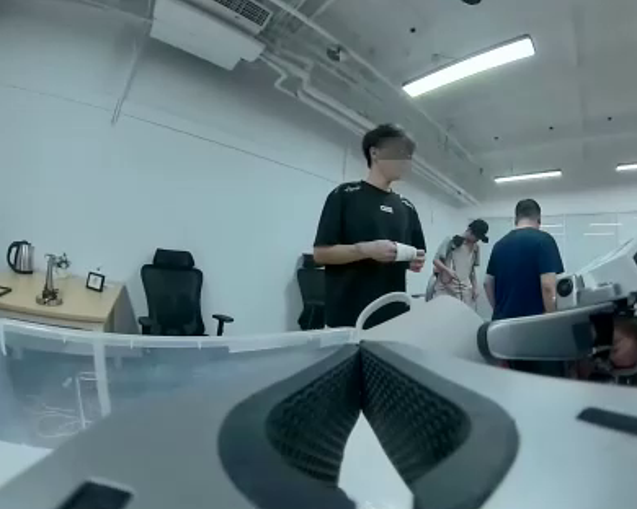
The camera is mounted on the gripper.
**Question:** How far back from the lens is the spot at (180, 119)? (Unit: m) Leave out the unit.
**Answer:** 2.02

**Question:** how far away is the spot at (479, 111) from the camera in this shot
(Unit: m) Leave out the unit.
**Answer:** 3.06

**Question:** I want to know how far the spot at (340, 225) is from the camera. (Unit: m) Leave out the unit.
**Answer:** 1.01

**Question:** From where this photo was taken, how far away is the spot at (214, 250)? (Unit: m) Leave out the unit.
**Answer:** 2.32

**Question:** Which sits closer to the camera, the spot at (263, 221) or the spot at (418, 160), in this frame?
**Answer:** spot at (263, 221)

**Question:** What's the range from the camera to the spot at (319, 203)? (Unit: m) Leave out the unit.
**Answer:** 3.00

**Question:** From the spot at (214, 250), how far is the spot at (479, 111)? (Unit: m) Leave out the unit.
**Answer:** 4.32

